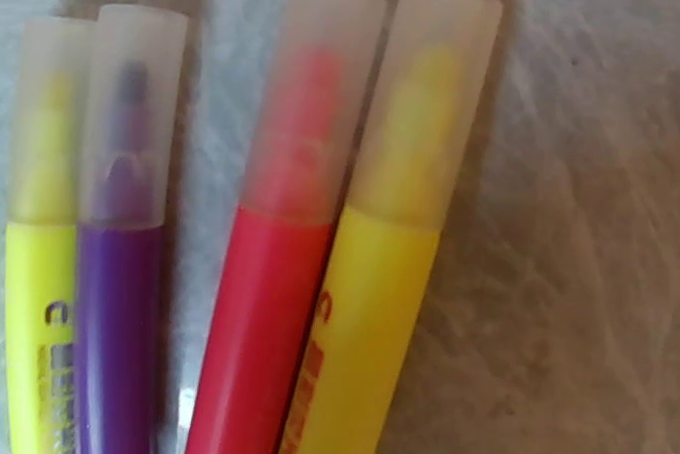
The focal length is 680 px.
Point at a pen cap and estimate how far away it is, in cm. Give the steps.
Pixel: (306, 136)
Edges: (266, 89), (360, 112)
Span in pixels = √((360 - 266)² + (112 - 89)²) = 97 px
Physical span ≈ 1.5 cm
Depth = focal length · physical span / span in pixels = 680 · 1.5 / 97 = 10.5 cm
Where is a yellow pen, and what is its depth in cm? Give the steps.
Pixel: (444, 21)
Edges: (314, 317), (408, 343)
Span in pixels = √((408 - 314)² + (343 - 317)²) = 98 px
Physical span ≈ 1.5 cm
Depth = focal length · physical span / span in pixels = 680 · 1.5 / 98 = 10.4 cm
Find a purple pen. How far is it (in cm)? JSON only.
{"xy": [136, 67], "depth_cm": 10.4}
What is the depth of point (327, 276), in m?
0.10
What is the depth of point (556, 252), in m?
0.10
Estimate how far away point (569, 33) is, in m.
0.10
